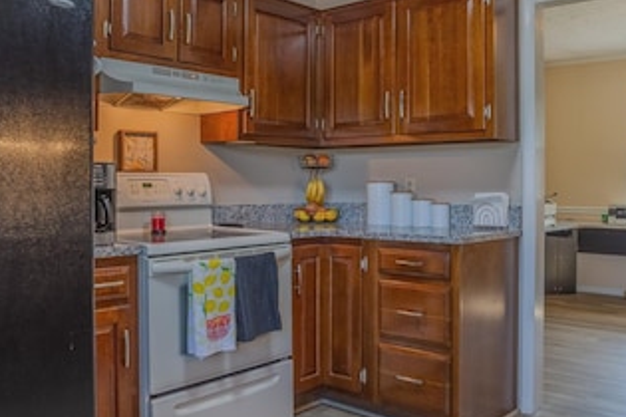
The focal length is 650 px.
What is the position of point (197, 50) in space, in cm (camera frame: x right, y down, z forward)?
(-55, -76, 316)

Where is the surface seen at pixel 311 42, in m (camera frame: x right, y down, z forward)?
(-0.01, -0.94, 3.74)

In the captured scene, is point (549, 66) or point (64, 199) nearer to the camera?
point (64, 199)

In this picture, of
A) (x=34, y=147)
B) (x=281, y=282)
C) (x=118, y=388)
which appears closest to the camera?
(x=34, y=147)

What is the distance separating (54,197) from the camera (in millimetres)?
2081

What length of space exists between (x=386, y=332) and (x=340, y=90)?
4.64 ft

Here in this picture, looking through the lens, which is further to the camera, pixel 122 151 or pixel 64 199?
pixel 122 151

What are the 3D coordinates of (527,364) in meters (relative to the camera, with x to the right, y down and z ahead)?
(1.11, 0.80, 3.29)

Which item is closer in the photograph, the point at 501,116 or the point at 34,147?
the point at 34,147

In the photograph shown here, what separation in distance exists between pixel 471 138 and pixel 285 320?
1266 millimetres

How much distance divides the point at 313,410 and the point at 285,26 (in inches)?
81.7

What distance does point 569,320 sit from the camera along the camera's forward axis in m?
5.37

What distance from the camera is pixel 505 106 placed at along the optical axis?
10.4ft

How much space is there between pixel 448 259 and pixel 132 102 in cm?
161

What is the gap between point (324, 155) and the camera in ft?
13.2

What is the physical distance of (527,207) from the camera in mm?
3289

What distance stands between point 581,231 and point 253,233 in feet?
14.5

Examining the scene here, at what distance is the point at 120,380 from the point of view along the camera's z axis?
2470 millimetres

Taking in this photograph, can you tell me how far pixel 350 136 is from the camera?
3.66 m

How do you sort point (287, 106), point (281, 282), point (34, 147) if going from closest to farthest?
point (34, 147) < point (281, 282) < point (287, 106)

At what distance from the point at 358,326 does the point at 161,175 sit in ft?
4.06

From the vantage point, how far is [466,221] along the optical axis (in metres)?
3.50

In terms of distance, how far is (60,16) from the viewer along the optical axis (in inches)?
83.7
